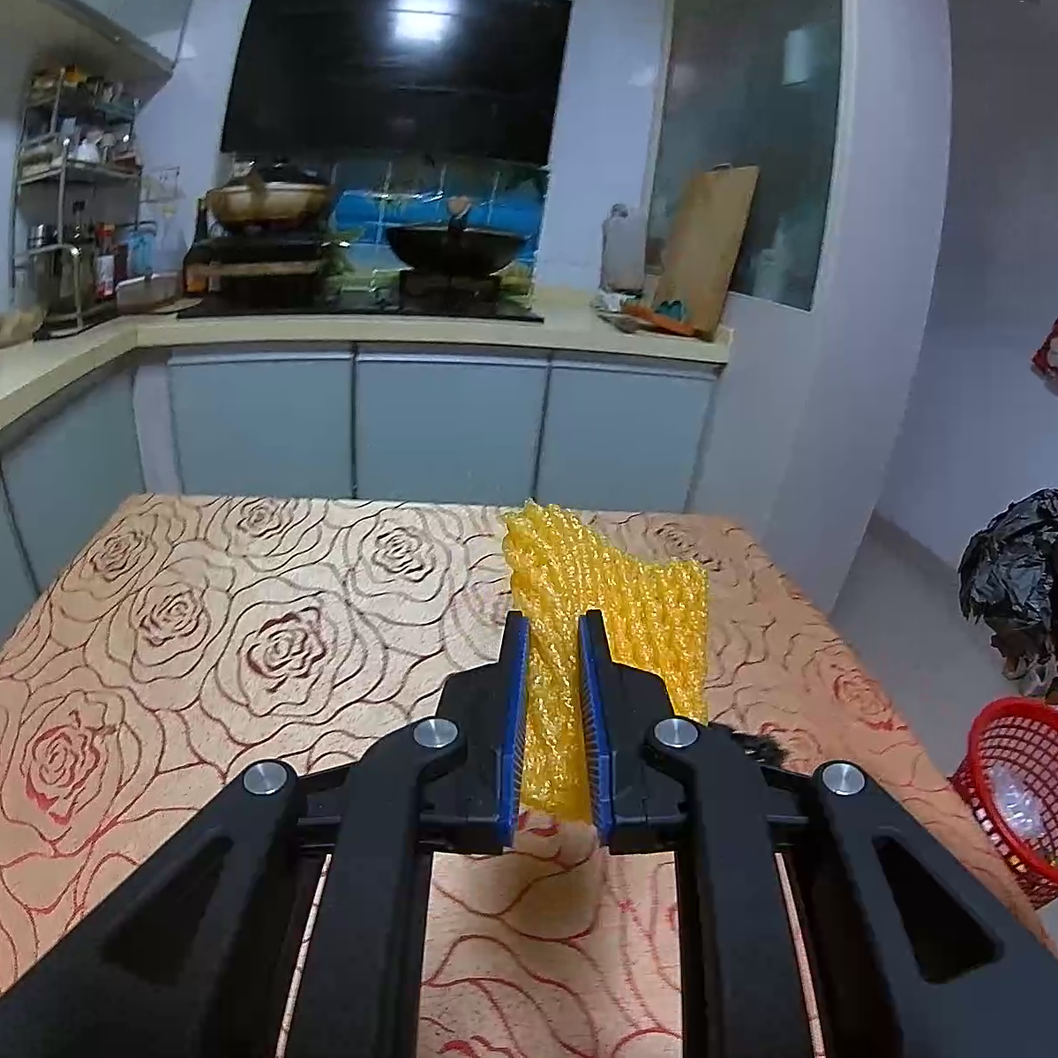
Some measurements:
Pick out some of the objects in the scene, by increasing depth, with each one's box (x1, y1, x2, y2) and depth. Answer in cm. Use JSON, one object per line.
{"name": "gas stove", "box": [178, 229, 543, 323], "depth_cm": 87.2}
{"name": "black wok", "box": [386, 222, 526, 278], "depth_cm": 100.2}
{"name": "wooden cutting board", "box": [654, 166, 759, 336], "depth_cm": 110.3}

